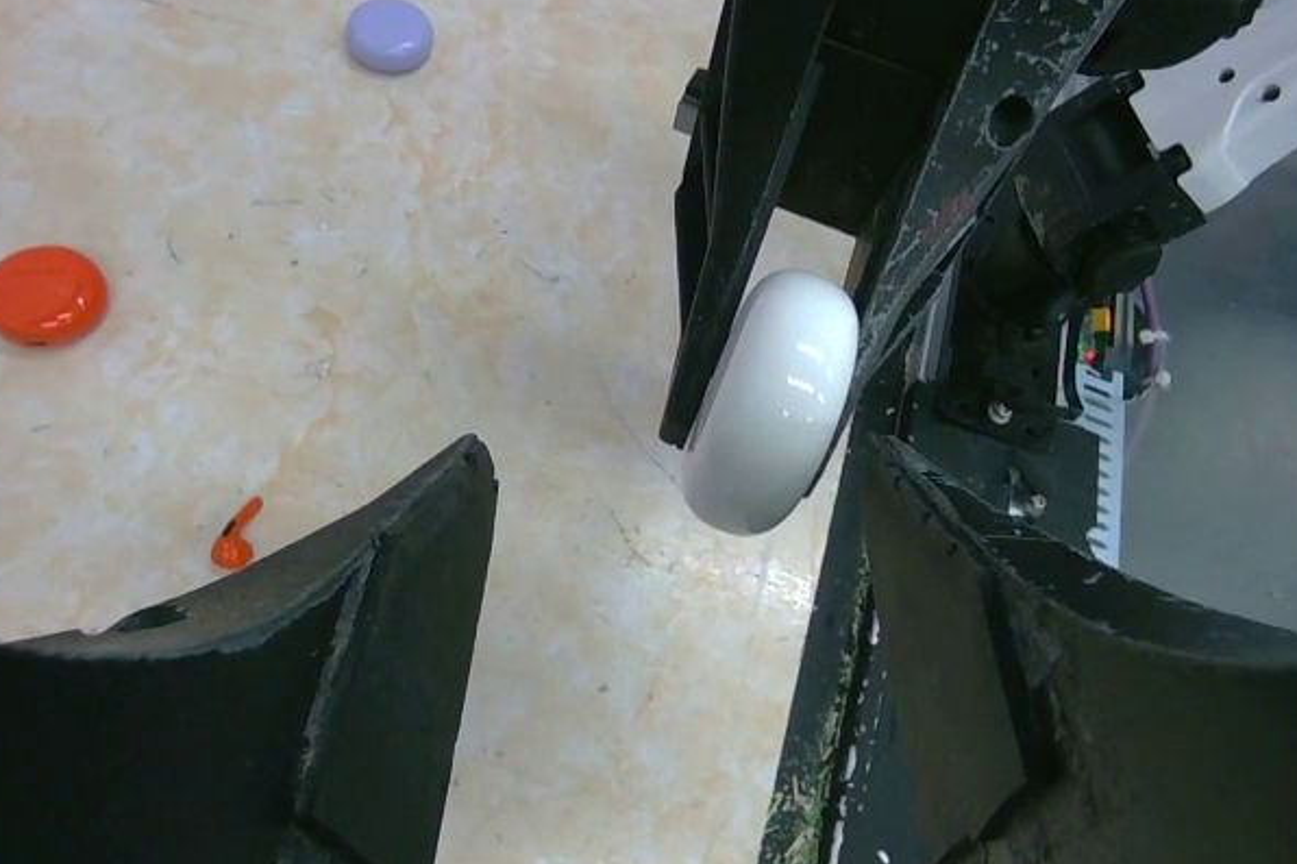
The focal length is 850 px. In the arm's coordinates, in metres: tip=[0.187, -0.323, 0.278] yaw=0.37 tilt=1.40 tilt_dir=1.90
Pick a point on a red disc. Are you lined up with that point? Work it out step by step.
Red disc: pixel (42, 292)
Where the gripper would land if lowered vertically: (680, 459)
Offset right in the image ≈ -0.257 m
Offset up in the image ≈ 0.154 m
Image right, in the arm's axes = (cos(yaw), sin(yaw)) = (cos(0.37), sin(0.37)) = (0.932, 0.362)
Image up, in the arm's axes = (-sin(yaw), cos(yaw)) = (-0.362, 0.932)
Move = offset right × image right + offset up × image up = -0.257 × (0.932, 0.362) + 0.154 × (-0.362, 0.932) = (-0.295, 0.050) m
Goal = tip + move = (0.187, -0.323) + (-0.295, 0.050) = (-0.108, -0.273) m
Distance to move = √((-0.295)² + 0.050²) = 0.299 m
Lined up (within 0.02 m)? 0.299 ≥ 0.02, so no
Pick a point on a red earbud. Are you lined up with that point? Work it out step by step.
Red earbud: pixel (236, 532)
Where the gripper would land if lowered vertically: (680, 459)
Offset right in the image ≈ -0.155 m
Offset up in the image ≈ 0.055 m (measured in the arm's xy plane; from this camera angle, the point appears below the landing spot)
Image right, in the arm's axes = (cos(yaw), sin(yaw)) = (cos(0.37), sin(0.37)) = (0.932, 0.362)
Image up, in the arm's axes = (-sin(yaw), cos(yaw)) = (-0.362, 0.932)
Move = offset right × image right + offset up × image up = -0.155 × (0.932, 0.362) + 0.055 × (-0.362, 0.932) = (-0.164, -0.005) m
Goal = tip + move = (0.187, -0.323) + (-0.164, -0.005) = (0.023, -0.328) m
Distance to move = √((-0.164)² + (-0.005)²) = 0.164 m
Lined up (within 0.02 m)? 0.164 ≥ 0.02, so no
